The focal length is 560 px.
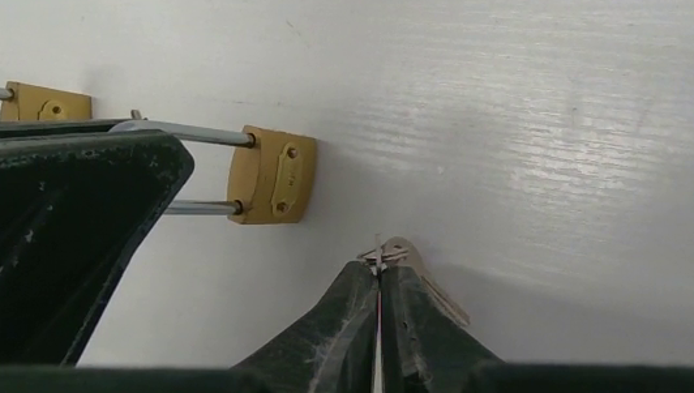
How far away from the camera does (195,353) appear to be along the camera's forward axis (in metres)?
0.218

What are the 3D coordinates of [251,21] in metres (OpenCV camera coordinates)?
(-0.034, -0.063, 0.206)

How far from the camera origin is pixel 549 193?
0.153 m

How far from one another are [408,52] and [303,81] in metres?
0.040

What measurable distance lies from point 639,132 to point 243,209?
0.113 meters

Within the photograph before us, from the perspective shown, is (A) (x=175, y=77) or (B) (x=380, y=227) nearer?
(B) (x=380, y=227)

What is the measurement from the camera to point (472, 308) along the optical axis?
0.163 metres

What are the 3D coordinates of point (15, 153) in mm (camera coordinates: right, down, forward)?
(-64, -8, 114)

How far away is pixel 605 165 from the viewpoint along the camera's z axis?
0.145m

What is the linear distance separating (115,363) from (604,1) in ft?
0.742

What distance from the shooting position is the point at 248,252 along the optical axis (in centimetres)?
20.6

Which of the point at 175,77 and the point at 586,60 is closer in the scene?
the point at 586,60

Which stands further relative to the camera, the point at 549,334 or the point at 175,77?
the point at 175,77

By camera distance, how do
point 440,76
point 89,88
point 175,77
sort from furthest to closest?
point 89,88
point 175,77
point 440,76

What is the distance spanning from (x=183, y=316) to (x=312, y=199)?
7.5 centimetres

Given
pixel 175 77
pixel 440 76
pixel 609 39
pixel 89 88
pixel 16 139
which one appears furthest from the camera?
pixel 89 88

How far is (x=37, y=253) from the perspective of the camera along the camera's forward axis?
120 millimetres

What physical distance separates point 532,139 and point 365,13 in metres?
0.068

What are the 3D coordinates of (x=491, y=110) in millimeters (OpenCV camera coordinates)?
(42, -25, 161)

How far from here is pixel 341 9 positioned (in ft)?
0.614

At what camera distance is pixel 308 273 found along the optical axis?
19.2 cm

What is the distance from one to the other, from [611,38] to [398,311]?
96 millimetres

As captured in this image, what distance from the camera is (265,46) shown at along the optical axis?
0.203m
